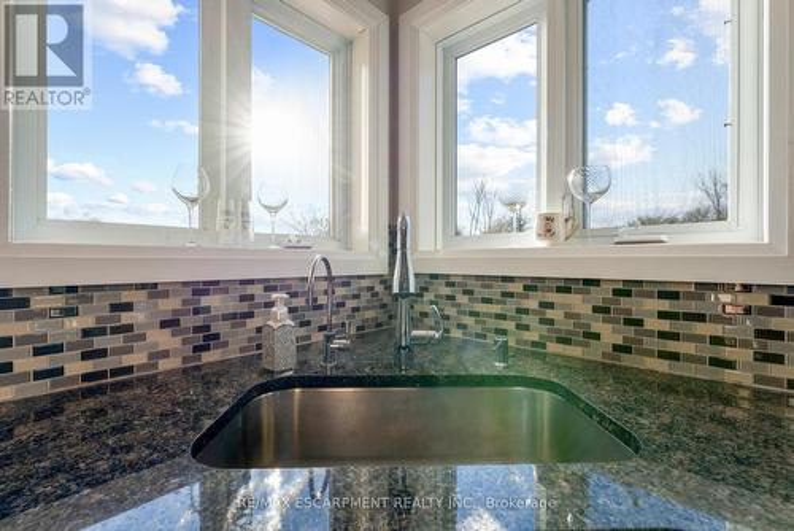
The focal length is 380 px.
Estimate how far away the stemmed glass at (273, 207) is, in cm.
136.2
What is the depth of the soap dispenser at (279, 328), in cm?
100.3
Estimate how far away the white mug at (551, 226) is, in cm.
124.6
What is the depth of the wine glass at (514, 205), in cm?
145.3
